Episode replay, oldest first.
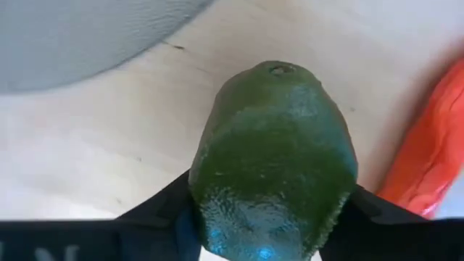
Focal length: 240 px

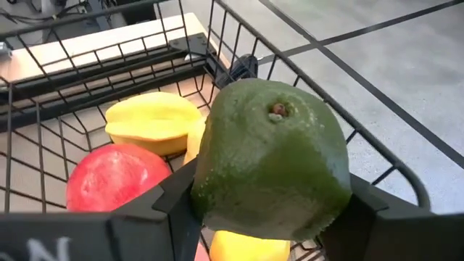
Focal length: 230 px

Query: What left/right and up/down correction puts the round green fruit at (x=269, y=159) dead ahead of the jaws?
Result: right 0.0 centimetres and up 2.5 centimetres
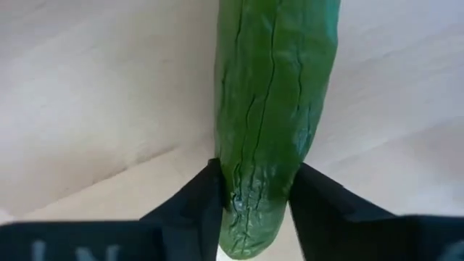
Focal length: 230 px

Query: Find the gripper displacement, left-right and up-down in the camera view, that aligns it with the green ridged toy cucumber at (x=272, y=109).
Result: right 0.2 centimetres and up 3.7 centimetres
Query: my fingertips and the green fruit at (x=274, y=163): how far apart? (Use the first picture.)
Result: 4.6 centimetres
